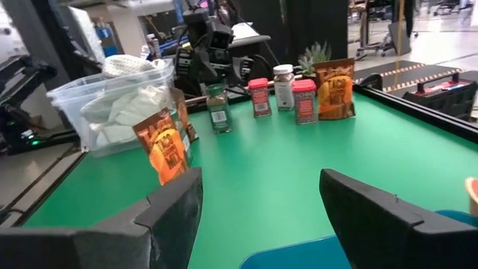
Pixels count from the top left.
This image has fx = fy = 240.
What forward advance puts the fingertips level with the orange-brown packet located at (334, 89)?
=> About 40.2 cm
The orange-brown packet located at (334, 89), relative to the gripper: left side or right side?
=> Right
